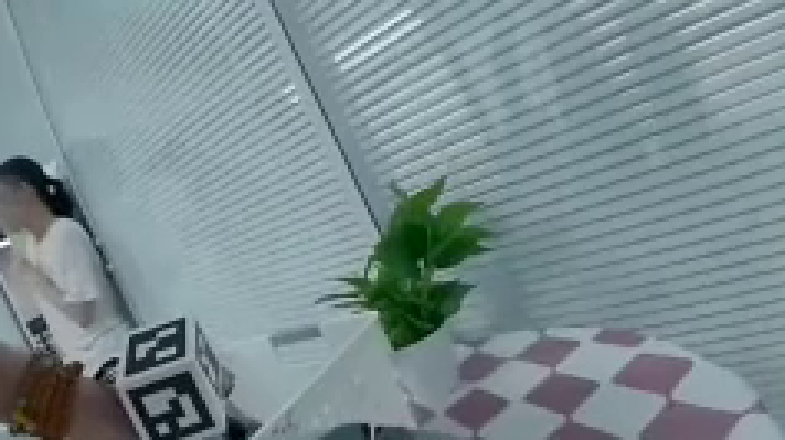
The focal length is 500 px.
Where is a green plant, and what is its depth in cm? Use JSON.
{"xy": [428, 239], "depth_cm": 66.2}
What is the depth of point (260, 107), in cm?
92.9
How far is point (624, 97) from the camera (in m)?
0.577
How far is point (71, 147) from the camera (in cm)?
143.7
